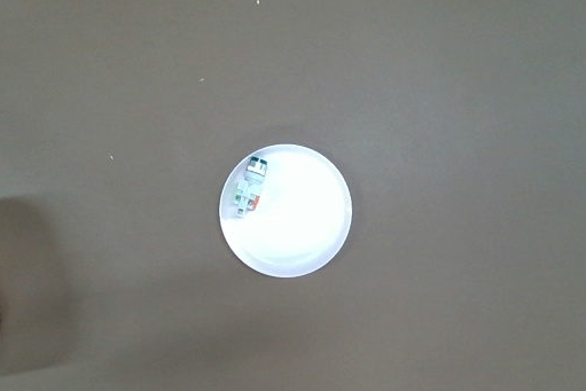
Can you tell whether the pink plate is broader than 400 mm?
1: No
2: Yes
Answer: 1
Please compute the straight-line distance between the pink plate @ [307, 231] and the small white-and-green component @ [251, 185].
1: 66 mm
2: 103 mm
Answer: 2
